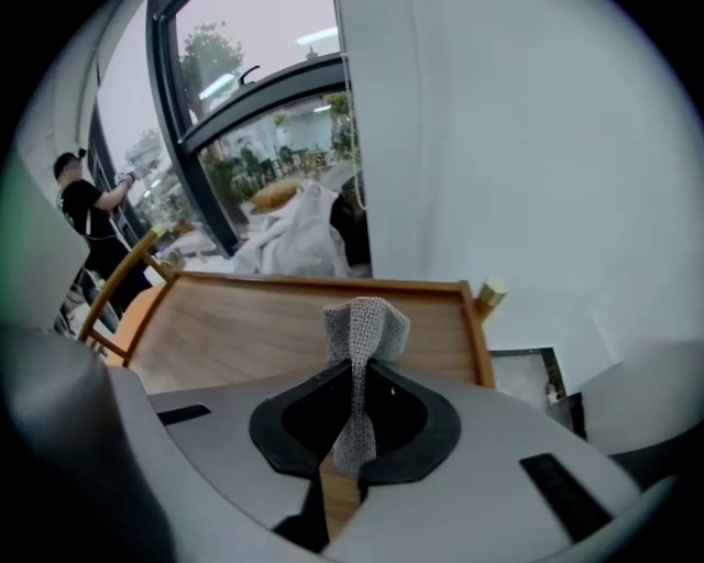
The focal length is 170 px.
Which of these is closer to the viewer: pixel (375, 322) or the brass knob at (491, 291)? pixel (375, 322)
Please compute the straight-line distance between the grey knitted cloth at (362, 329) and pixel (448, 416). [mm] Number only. 66
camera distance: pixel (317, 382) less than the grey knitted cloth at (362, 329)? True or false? true
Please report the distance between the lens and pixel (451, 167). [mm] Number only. 225
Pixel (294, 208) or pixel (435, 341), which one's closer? pixel (435, 341)
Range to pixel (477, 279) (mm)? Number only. 378
